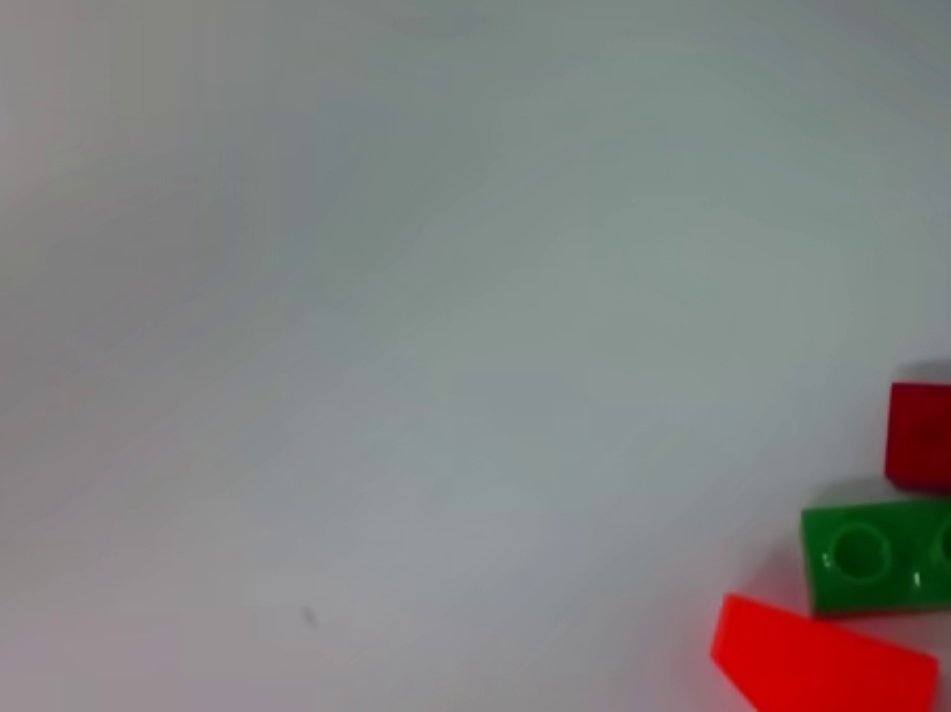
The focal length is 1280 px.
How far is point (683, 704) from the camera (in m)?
0.20
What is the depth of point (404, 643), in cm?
21.2
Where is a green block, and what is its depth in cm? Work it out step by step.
Location: (922, 552)
Opposite edges: (909, 502), (916, 607)
Span in the image = sqrt((916 - 909)**2 + (607 - 502)**2) = 105 px
True span ~ 1.6 cm
Depth = focal length * true span / span in the image = 1280 * 1.6 / 105 = 19.5 cm
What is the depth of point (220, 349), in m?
0.24
